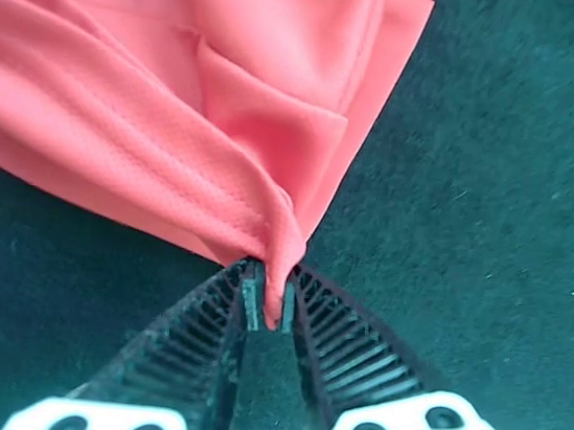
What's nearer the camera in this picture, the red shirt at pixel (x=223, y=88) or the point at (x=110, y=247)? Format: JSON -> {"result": "red shirt at pixel (x=223, y=88)"}
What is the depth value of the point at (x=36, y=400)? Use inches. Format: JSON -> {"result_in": 7.0}
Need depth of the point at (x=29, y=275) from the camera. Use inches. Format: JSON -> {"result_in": 6.5}
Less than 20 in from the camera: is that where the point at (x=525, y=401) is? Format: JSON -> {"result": true}
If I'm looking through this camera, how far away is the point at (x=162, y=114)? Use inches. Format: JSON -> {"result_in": 5.1}
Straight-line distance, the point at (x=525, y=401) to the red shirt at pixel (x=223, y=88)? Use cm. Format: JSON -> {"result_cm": 17.1}
